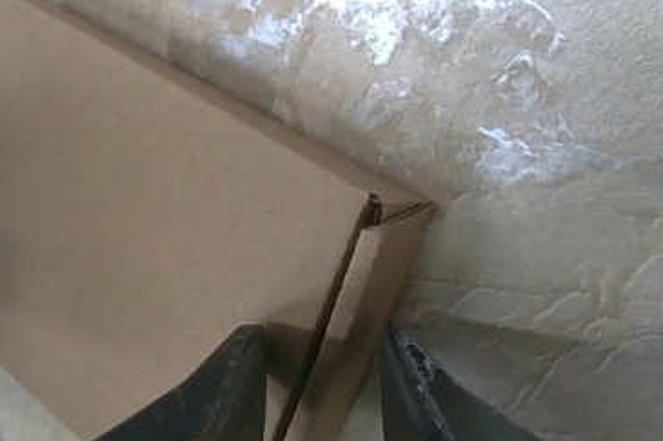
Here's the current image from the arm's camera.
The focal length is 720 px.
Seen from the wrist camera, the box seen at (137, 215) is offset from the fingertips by 4 cm to the left.
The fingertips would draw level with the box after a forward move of 3 cm.
